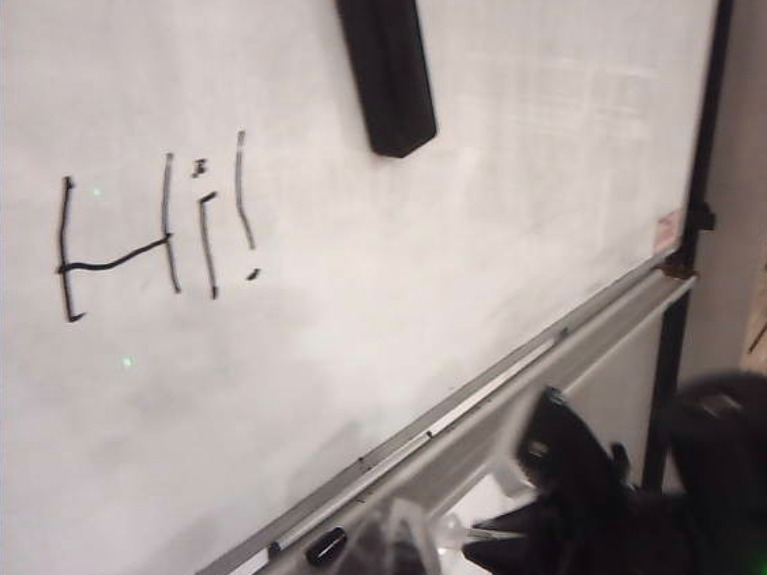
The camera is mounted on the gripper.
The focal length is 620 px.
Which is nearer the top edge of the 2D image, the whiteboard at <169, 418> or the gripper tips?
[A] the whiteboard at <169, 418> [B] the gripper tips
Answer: [A]
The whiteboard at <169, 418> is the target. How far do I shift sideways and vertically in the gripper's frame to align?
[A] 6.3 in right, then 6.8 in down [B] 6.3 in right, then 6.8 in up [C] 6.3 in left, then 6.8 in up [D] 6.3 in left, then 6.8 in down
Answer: [D]
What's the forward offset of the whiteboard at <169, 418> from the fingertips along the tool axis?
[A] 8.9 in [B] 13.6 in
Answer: [A]
